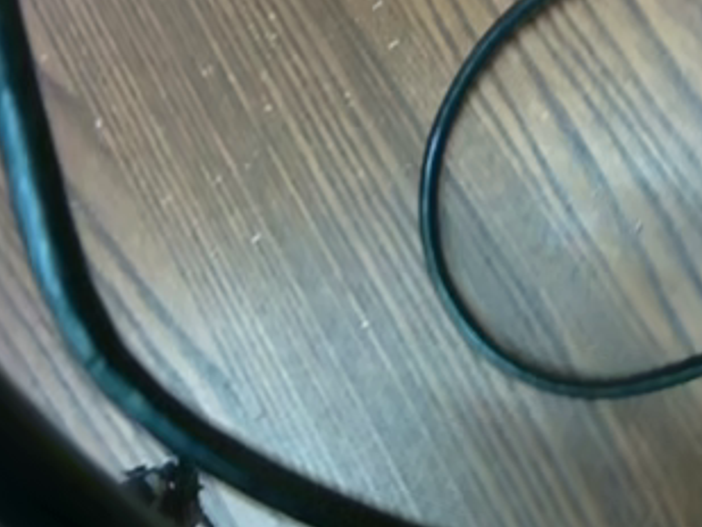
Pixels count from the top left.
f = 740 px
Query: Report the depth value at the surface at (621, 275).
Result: 182 millimeters
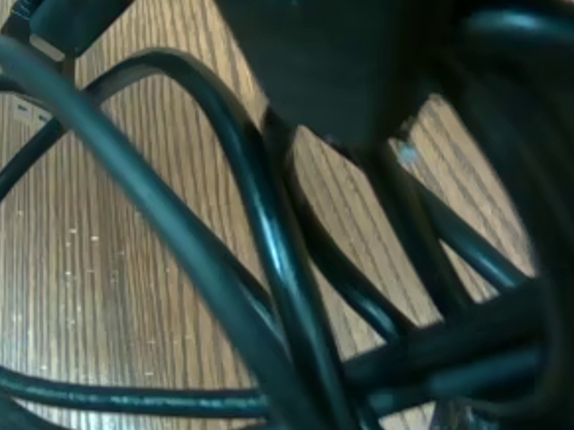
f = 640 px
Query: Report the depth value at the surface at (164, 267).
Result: 276 millimeters
